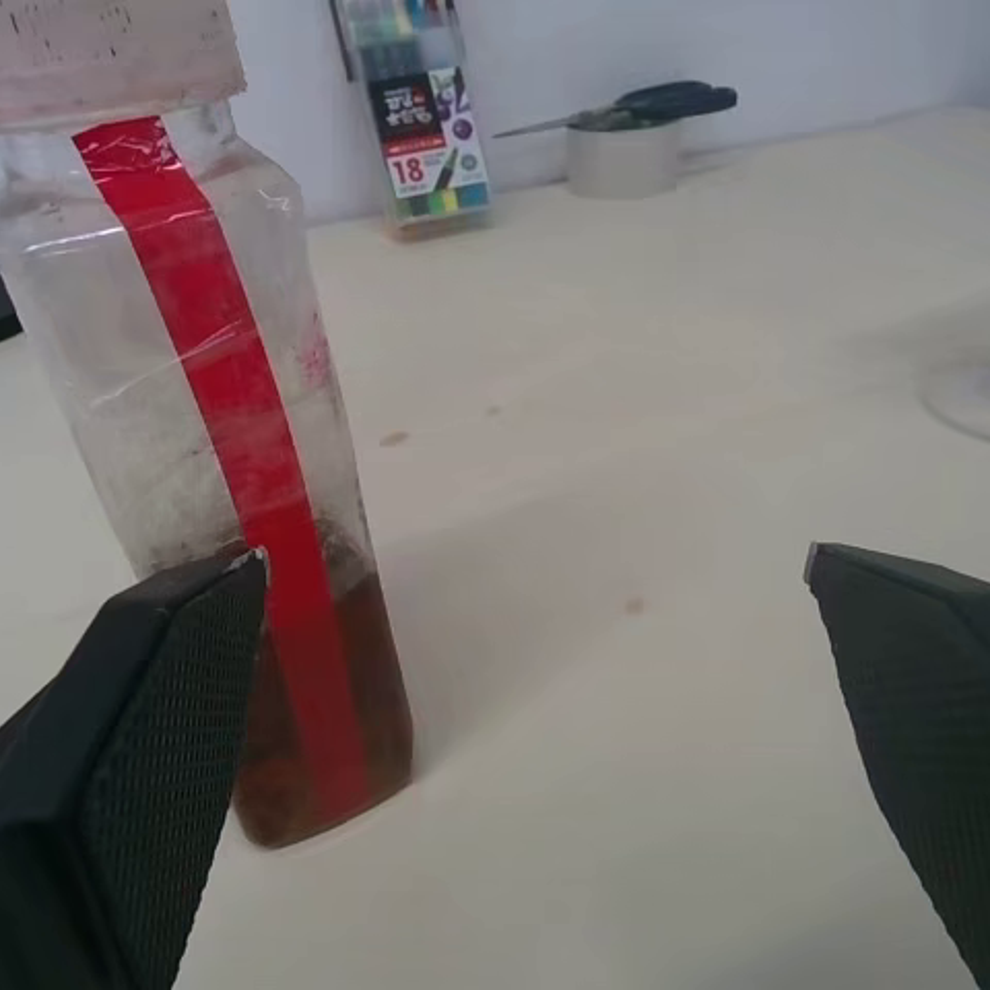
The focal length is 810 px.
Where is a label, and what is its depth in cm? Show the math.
Position in the image: (421, 112)
Endpoints: (415, 75), (440, 190)
Apparent size = √((440 - 415)² + (190 - 75)²) = 118 px
Real size ≈ 7.1 cm
Distance = focal length · real size / apparent size = 810 · 7.1 / 118 = 48.7 cm
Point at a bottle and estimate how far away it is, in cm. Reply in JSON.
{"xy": [145, 236], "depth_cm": 10.8}
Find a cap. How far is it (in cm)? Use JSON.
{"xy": [21, 62], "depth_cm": 9.8}
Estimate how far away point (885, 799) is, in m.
0.087
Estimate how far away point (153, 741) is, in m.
0.068
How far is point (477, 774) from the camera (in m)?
0.185
